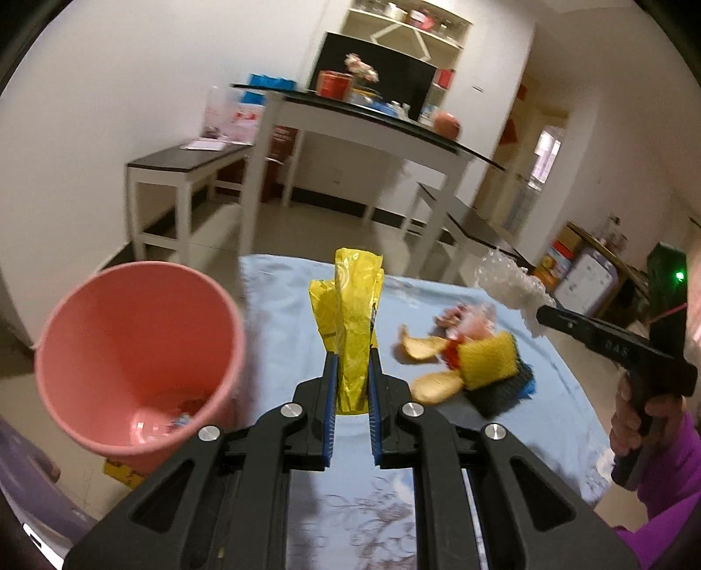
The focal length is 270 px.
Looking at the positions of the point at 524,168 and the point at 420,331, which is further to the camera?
the point at 524,168

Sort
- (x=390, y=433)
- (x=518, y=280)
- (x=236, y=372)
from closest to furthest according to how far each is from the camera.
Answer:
(x=390, y=433)
(x=236, y=372)
(x=518, y=280)

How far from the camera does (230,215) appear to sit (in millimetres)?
1480

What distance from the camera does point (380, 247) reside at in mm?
1718

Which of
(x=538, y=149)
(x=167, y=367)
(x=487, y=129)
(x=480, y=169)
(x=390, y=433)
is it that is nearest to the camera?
(x=390, y=433)

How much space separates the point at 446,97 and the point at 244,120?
4.595 feet

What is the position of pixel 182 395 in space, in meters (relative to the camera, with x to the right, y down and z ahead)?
(-0.257, 0.162, 0.330)

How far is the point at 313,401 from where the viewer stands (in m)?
0.088

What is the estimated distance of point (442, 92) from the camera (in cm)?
149.6

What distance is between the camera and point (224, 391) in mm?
171

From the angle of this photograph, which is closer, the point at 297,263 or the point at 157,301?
the point at 157,301

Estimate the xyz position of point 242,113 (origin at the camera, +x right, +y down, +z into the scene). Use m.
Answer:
(-0.712, -1.151, 1.397)

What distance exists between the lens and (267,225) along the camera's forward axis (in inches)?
59.77

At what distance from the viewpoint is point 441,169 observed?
0.746 meters

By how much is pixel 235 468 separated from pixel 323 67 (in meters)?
1.748

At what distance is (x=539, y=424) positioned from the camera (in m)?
0.262

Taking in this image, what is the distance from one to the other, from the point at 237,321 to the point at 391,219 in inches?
76.88

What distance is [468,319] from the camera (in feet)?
1.030

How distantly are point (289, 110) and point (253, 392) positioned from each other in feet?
2.364

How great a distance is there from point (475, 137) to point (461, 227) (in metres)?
1.203

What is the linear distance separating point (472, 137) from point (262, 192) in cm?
160.7

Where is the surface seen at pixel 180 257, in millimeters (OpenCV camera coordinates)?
(-691, -129, 930)

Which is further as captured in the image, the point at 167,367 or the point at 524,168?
the point at 524,168
